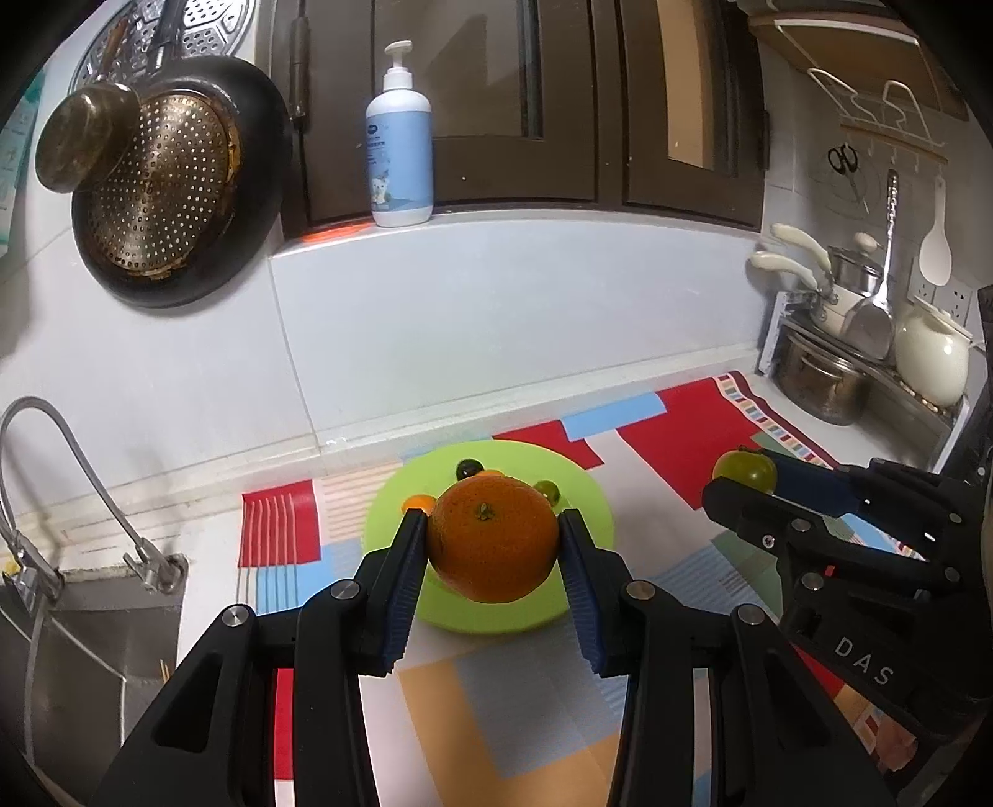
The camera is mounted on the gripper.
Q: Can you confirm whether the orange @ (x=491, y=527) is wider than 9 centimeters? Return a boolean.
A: False
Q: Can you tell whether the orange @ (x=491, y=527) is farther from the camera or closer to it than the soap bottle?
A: closer
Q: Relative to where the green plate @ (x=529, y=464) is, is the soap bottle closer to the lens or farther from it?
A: closer
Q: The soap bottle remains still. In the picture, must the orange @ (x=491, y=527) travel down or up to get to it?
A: up
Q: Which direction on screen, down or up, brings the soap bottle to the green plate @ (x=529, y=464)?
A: down
